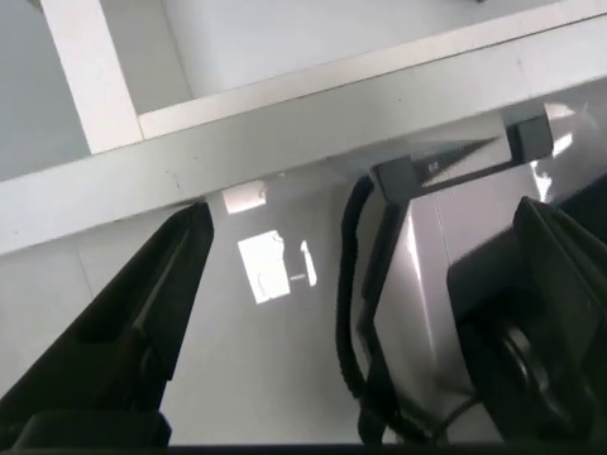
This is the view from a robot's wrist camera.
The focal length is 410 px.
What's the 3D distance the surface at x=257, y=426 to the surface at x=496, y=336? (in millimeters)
399 mm
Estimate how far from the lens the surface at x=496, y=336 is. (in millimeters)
451 mm
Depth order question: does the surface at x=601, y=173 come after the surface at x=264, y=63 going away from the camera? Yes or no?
Yes
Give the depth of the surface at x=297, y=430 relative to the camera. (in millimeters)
656 mm
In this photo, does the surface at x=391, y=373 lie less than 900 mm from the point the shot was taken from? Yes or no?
Yes
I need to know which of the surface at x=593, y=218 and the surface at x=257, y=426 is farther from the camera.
The surface at x=257, y=426
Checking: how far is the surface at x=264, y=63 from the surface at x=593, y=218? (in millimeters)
411 mm
